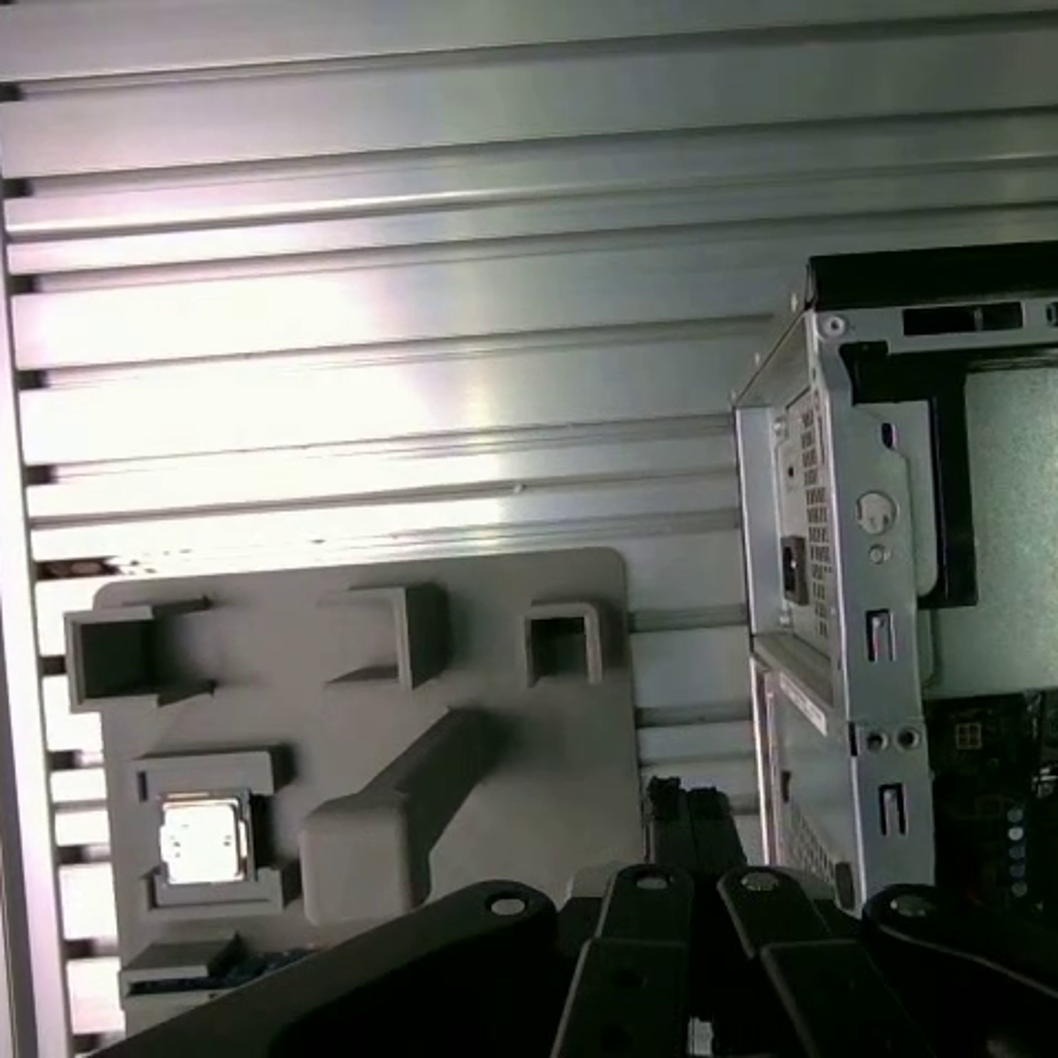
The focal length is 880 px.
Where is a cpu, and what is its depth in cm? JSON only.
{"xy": [203, 843], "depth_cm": 34.4}
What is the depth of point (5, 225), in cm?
36.2
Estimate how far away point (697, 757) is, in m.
0.363
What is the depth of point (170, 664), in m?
0.357
